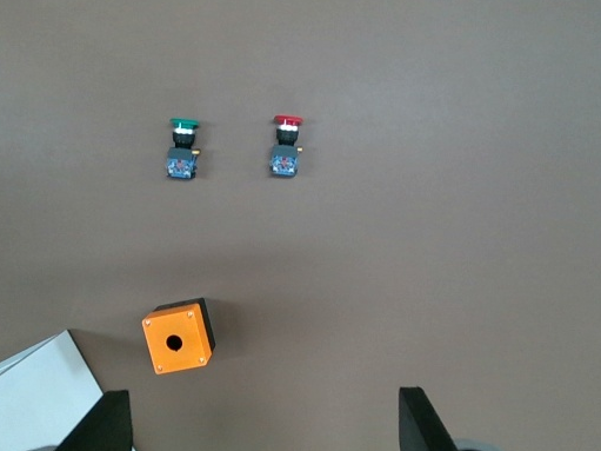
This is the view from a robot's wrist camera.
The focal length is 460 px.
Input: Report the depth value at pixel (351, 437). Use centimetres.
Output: 67.6
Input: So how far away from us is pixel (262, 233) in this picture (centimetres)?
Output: 63.9
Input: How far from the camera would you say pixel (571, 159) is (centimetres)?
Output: 61.6
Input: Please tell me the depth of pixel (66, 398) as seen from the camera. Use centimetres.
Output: 58.6
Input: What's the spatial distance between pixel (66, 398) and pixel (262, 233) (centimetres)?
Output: 33.7
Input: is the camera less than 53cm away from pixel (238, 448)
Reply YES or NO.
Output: NO
